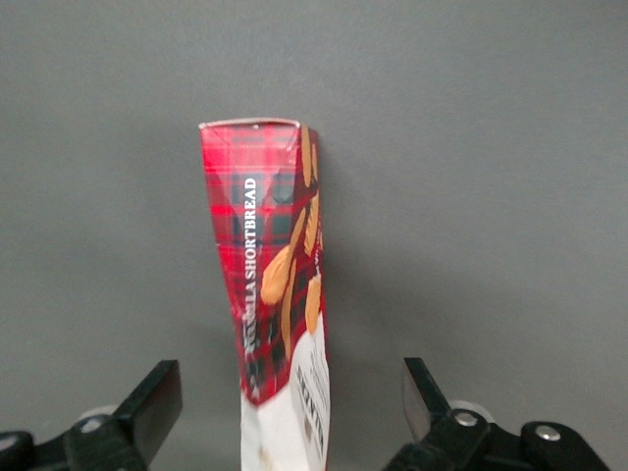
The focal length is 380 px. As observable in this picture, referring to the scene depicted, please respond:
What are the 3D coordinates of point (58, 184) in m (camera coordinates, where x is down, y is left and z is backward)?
(-0.039, 0.179, -0.263)

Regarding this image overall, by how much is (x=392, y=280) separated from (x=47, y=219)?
0.816ft

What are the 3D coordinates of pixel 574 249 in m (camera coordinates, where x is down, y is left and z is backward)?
(0.006, -0.177, -0.259)

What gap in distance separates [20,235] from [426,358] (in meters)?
0.308

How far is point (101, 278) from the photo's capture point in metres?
0.277

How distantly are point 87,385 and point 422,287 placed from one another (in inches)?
10.58

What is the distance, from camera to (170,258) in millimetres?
271

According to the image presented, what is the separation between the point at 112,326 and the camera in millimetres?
285

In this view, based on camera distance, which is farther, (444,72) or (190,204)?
(190,204)

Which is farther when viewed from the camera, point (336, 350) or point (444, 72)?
point (336, 350)

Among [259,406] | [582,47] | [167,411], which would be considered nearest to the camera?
[167,411]

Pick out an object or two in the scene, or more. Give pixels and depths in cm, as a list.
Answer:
- box (276, 284): 16.0 cm

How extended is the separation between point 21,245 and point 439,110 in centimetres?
30.6

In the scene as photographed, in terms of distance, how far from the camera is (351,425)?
29.6 cm

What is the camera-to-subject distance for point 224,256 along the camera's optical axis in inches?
6.00

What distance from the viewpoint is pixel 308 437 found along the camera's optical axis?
199 millimetres

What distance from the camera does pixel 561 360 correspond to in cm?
27.8

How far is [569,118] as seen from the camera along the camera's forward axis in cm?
24.0
